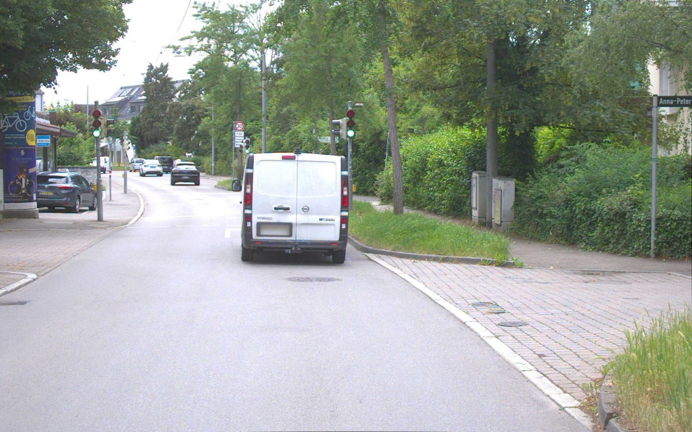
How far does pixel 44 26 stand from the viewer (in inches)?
1234

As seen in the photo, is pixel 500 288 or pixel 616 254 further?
pixel 616 254

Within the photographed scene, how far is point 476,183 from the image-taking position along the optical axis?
119 feet

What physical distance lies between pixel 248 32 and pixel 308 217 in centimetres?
6030

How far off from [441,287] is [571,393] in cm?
851

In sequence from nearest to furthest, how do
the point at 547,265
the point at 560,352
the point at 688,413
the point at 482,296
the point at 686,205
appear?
the point at 688,413 → the point at 560,352 → the point at 482,296 → the point at 547,265 → the point at 686,205

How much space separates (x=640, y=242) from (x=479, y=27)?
23.8 feet

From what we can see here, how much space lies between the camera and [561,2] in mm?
29277

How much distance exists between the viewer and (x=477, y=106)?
3194 centimetres

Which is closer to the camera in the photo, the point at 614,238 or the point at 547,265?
the point at 547,265

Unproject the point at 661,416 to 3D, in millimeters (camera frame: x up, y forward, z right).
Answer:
(-1167, 7080, 1820)

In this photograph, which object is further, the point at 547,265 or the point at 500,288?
the point at 547,265

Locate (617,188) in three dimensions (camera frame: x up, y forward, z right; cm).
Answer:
(46, 2471, 548)

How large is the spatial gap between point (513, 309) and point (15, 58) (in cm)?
2183

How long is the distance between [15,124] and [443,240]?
17.9 meters

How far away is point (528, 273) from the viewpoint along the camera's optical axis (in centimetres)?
1983

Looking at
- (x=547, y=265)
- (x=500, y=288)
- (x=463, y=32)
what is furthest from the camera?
(x=463, y=32)

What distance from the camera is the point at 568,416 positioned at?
8091mm

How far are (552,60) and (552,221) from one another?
3.82 m

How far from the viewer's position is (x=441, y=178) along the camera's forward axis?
3825 centimetres

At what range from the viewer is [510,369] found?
33.3ft

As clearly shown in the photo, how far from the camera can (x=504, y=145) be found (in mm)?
32332

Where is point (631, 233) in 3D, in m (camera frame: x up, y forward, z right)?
(-0.41, 23.67, 5.52)
